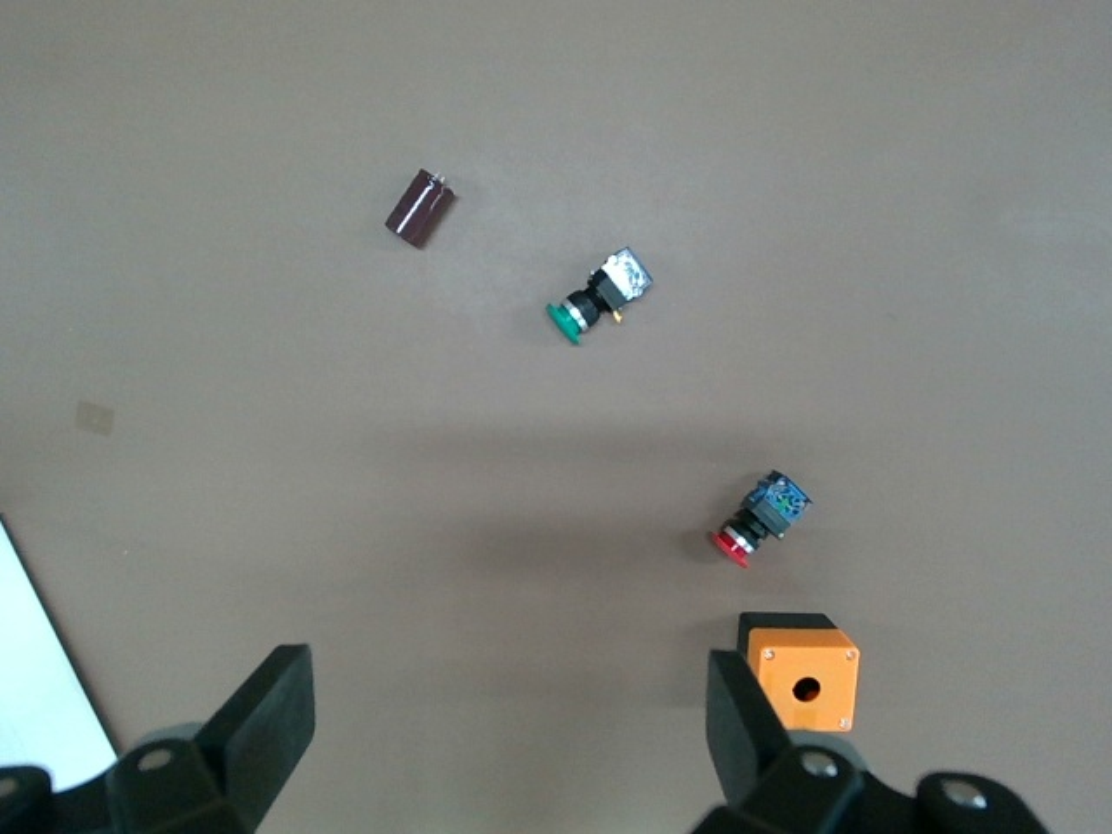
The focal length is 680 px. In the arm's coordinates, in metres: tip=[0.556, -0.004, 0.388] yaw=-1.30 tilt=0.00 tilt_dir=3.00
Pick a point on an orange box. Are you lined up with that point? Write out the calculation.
Orange box: at (800, 673)
Where the gripper would land: (543, 435)
Error right in the picture ≈ 0.196 m
Error up in the picture ≈ -0.180 m
Picture right, in the arm's axes = (cos(yaw), sin(yaw)) = (cos(-1.30), sin(-1.30)) = (0.267, -0.964)
Picture up, in the arm's axes = (-sin(yaw), cos(yaw)) = (0.964, 0.267)
Move = error right × picture right + error up × picture up = 0.196 × (0.267, -0.964) + (-0.180) × (0.964, 0.267) = (-0.121, -0.237) m
Target = tip + move = (0.556, -0.004) + (-0.121, -0.237) = (0.435, -0.241) m
Distance to move = √((-0.121)² + (-0.237)²) = 0.266 m
Lined up (within 0.02 m)? 0.266 ≥ 0.02, so no
